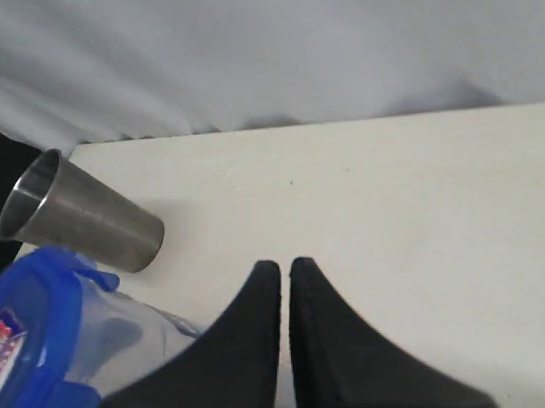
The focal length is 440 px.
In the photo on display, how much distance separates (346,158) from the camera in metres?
0.342

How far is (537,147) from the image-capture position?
256mm

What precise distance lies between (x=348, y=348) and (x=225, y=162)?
37.6cm

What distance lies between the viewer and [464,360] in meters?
0.229

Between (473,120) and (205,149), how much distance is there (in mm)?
271

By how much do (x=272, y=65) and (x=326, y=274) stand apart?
160 millimetres

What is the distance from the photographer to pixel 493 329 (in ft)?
0.747

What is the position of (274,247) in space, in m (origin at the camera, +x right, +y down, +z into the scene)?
(0.002, 0.034, 0.345)

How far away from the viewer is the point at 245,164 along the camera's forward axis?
417 millimetres

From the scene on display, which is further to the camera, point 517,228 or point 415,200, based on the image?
point 415,200

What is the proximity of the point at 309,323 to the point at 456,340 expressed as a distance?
0.184m

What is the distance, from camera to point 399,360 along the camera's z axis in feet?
0.225

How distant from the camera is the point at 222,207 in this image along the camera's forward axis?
408 millimetres

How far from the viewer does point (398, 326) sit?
258 mm

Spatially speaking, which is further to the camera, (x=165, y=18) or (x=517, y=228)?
(x=165, y=18)

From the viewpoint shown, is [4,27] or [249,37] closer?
[249,37]

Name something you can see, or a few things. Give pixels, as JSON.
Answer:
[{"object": "blue lid", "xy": [20, 335]}]

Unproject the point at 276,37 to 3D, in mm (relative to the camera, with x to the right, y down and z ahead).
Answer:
(3, -115, 300)
